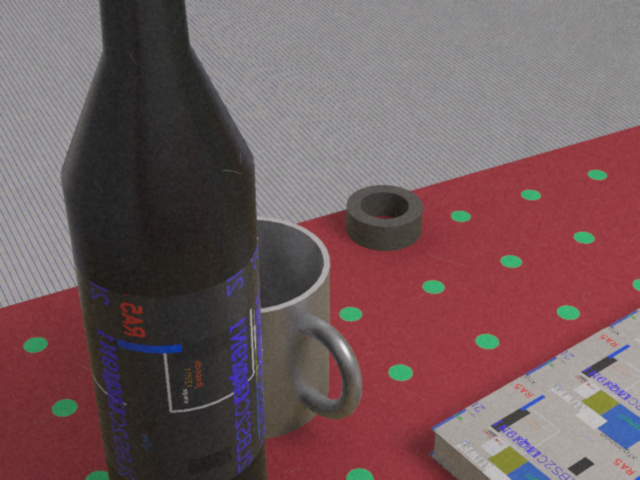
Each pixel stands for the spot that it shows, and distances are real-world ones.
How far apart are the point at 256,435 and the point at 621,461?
17.9cm

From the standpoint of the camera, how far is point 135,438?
467mm

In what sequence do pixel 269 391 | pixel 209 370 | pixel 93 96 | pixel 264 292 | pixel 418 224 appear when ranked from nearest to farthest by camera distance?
pixel 93 96
pixel 209 370
pixel 269 391
pixel 264 292
pixel 418 224

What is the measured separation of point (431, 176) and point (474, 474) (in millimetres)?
1899

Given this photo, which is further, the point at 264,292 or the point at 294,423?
the point at 264,292

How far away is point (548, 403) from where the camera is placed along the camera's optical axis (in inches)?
22.01

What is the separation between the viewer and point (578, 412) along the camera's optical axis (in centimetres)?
55.4

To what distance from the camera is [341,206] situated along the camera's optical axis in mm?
2305

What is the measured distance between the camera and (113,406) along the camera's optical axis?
464 mm

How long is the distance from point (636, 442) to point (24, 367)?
33.2 centimetres

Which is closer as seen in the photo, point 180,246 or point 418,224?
point 180,246

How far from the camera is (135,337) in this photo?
1.417 feet

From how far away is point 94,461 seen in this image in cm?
55.1

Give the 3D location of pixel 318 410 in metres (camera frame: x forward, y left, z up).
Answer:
(0.551, 0.001, -0.086)

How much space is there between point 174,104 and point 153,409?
0.135 metres

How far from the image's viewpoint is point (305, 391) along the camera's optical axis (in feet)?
1.829

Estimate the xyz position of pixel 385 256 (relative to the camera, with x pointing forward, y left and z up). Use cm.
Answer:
(69.7, -4.2, -1.1)

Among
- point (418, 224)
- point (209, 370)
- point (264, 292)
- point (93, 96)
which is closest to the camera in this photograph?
point (93, 96)

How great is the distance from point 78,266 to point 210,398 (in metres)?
0.078

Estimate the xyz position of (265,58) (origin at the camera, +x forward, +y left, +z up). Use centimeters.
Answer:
(289.3, 14.5, 48.3)

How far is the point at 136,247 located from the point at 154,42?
0.077 m

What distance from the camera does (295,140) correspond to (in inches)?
99.79
